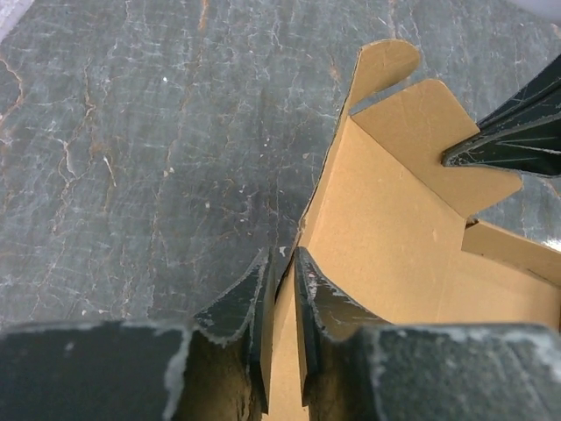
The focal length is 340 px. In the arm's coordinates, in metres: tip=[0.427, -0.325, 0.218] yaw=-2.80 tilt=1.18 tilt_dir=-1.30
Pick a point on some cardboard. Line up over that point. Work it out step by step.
Cardboard: pixel (384, 231)
Where the gripper would land: (248, 286)
Gap right in the picture ~ 0.090 m
Gap up in the picture ~ 0.032 m
Picture right, in the arm's axes = (cos(yaw), sin(yaw)) = (cos(-2.80), sin(-2.80)) = (-0.942, -0.335)
Picture up, in the arm's axes = (-sin(yaw), cos(yaw)) = (0.335, -0.942)
Move = gap right * picture right + gap up * picture up = 0.090 * (-0.942, -0.335) + 0.032 * (0.335, -0.942) = (-0.074, -0.060) m
Goal = tip + move = (0.427, -0.325) + (-0.074, -0.060) = (0.353, -0.385) m
Distance to move = sqrt((-0.074)**2 + (-0.060)**2) = 0.095 m
Lined up already (within 0.02 m)? 0.095 >= 0.02, so no
